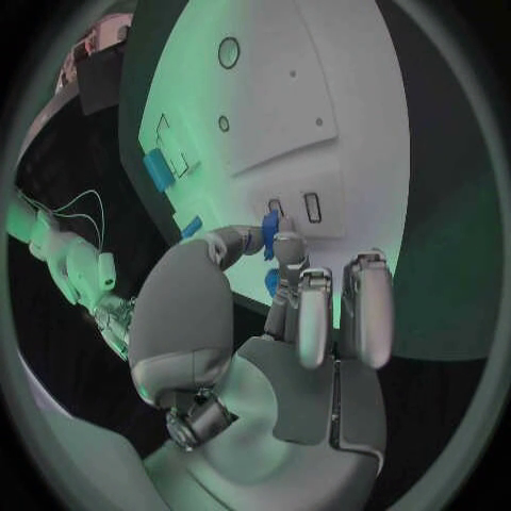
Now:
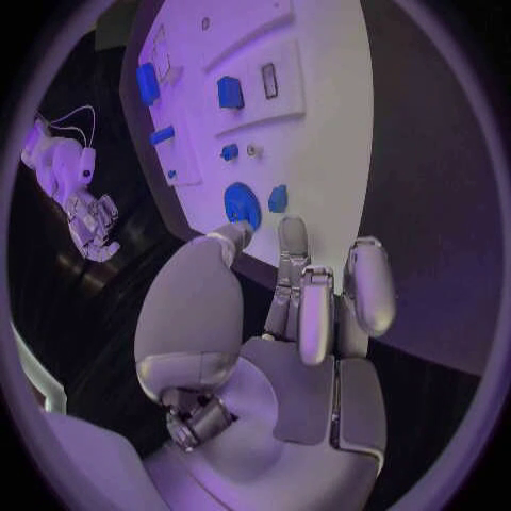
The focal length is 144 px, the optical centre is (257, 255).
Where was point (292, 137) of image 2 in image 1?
[332, 249]
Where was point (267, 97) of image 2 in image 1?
[310, 221]
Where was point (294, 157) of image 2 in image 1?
[334, 262]
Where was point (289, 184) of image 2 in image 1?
hidden
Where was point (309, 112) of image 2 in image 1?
[349, 234]
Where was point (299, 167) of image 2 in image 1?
[338, 269]
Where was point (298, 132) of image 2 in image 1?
[338, 247]
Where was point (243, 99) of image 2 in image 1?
[283, 216]
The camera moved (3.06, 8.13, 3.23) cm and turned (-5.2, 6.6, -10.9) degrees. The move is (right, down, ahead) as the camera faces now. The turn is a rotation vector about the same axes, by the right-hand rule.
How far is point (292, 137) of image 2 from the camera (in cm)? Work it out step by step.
Match in image 1: (332, 249)
Lens distortion: too large to triangulate
Depth by eye ≈ 11.2 cm
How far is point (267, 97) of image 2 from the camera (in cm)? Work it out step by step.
Match in image 1: (310, 221)
Lens distortion: too large to triangulate
Depth by eye ≈ 9.6 cm
